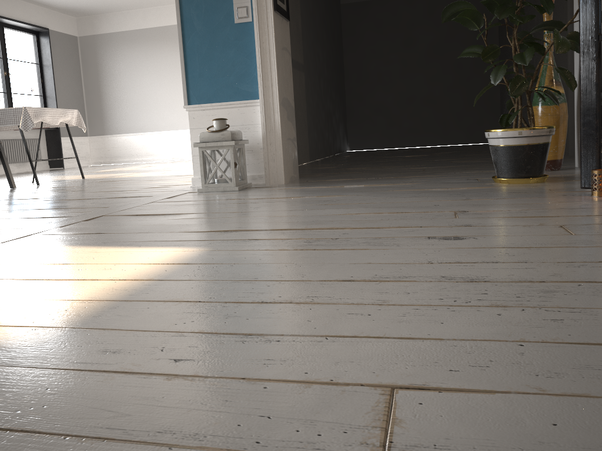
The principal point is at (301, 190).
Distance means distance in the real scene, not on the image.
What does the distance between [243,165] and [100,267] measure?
2157 mm

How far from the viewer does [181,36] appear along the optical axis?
12.1 feet

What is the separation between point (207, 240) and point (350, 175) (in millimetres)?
2373

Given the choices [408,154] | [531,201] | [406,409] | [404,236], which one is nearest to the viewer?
[406,409]

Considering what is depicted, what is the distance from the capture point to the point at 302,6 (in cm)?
632

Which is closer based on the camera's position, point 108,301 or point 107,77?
point 108,301

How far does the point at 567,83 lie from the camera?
8.54 ft

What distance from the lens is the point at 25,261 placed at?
158 centimetres

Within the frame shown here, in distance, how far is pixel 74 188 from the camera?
177 inches

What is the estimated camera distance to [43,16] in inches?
379

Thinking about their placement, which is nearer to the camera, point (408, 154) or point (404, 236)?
point (404, 236)

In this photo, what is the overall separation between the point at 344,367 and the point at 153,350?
31 cm

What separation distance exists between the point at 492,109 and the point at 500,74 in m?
6.59

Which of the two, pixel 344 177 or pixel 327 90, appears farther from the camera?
pixel 327 90

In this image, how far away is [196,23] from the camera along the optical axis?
3.65 m

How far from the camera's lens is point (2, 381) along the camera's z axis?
752mm

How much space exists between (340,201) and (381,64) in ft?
23.6

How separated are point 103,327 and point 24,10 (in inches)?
393

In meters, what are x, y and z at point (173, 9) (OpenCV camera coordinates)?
(-2.46, -3.49, 10.02)

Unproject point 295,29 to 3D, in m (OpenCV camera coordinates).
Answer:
(-0.06, -1.84, 5.92)

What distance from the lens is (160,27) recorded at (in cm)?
1012

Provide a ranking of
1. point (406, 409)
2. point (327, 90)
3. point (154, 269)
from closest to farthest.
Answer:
point (406, 409) → point (154, 269) → point (327, 90)

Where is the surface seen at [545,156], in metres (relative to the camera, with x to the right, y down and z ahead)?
(1.30, -0.18, 2.76)
